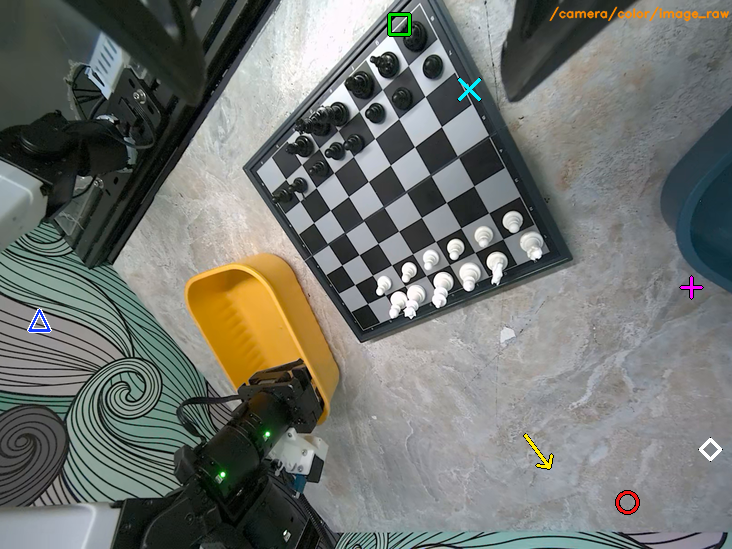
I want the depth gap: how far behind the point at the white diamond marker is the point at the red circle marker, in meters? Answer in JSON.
{"value_m": 0.063}
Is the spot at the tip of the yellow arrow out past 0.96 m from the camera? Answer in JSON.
{"value": false}
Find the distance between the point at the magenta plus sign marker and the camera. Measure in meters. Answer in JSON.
{"value_m": 0.278}
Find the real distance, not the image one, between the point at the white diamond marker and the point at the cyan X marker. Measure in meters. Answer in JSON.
{"value_m": 0.420}
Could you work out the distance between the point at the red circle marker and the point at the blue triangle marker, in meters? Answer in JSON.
{"value_m": 0.926}
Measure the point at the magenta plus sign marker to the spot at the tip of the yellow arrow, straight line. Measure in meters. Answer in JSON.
{"value_m": 0.267}
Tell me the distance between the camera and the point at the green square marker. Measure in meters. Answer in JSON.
{"value_m": 0.247}
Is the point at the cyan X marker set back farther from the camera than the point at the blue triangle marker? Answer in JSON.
{"value": false}
